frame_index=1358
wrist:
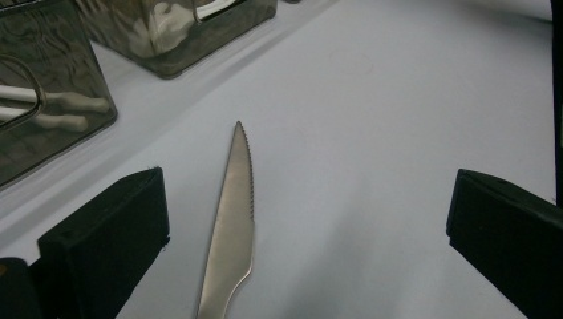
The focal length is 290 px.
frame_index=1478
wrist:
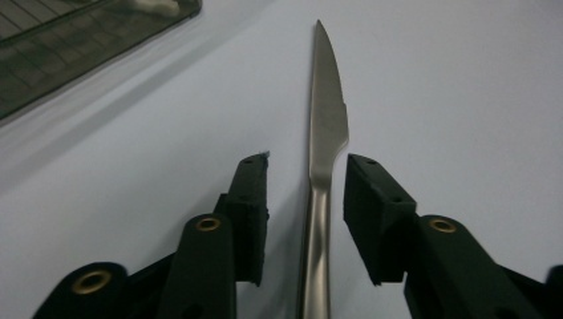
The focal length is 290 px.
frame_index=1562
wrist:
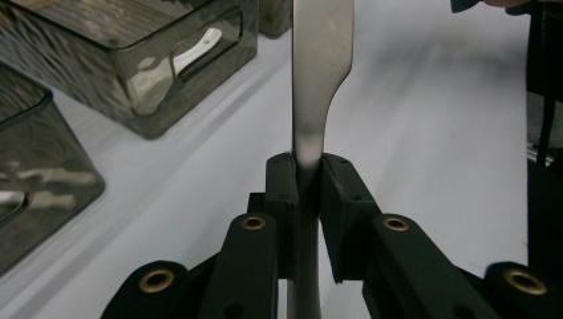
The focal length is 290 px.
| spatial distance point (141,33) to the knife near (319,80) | 28.8 centimeters |
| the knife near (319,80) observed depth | 9.3 centimeters |
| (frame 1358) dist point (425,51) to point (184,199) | 26.7 centimeters |
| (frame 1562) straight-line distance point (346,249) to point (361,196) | 1.5 centimeters |
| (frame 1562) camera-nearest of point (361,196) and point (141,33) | point (361,196) |
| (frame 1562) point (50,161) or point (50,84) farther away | point (50,84) |
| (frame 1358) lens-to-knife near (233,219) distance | 14.9 centimeters |
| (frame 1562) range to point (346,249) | 7.6 centimeters |
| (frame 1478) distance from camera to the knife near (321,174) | 13.6 centimeters |
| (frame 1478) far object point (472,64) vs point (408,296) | point (472,64) |
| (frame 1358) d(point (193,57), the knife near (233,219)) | 14.0 centimeters |
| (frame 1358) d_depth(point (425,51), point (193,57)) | 6.1 centimeters |
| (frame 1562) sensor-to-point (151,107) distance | 20.1 centimeters |
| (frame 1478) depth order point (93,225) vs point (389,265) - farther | point (93,225) |
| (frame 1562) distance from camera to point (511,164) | 23.9 centimeters |
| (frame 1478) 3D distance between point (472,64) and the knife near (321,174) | 15.0 centimeters |
